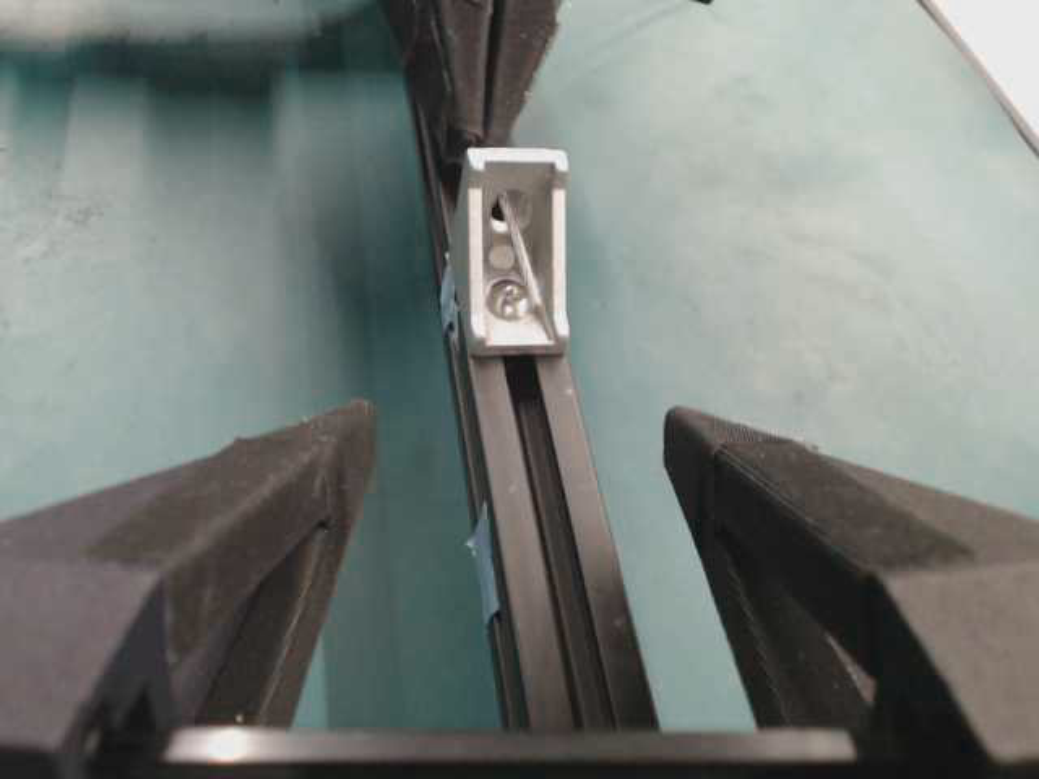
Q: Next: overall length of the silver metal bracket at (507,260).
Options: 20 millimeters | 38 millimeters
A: 38 millimeters
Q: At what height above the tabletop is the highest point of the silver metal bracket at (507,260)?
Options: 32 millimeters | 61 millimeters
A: 61 millimeters
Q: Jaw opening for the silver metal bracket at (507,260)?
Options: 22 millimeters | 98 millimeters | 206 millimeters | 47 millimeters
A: 22 millimeters
